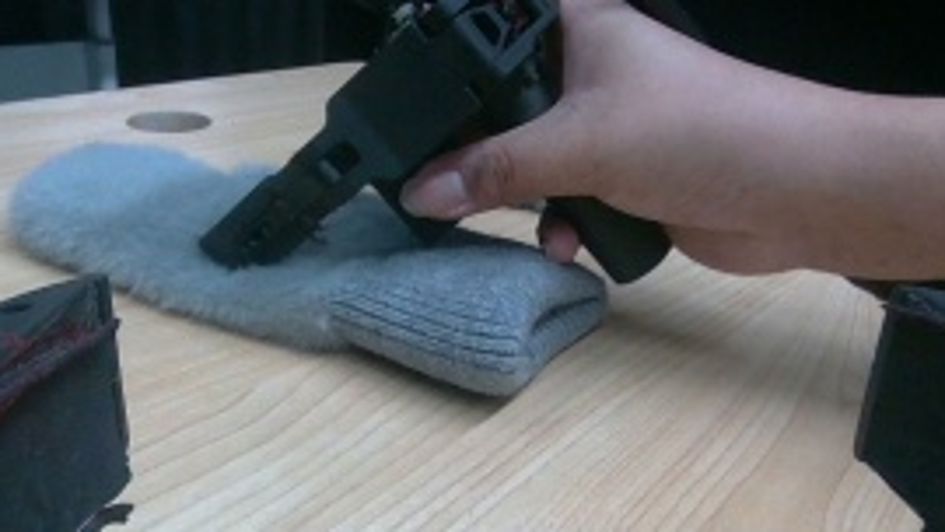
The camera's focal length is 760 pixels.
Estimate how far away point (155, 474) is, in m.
0.189
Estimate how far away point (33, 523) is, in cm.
7.2
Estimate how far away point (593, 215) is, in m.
0.246
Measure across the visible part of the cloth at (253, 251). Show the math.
True span ≈ 21.7 cm
Edge pixels: (16, 193), (584, 333)
Apparent span = √((584 − 16)² + (333 − 193)²) = 585 px
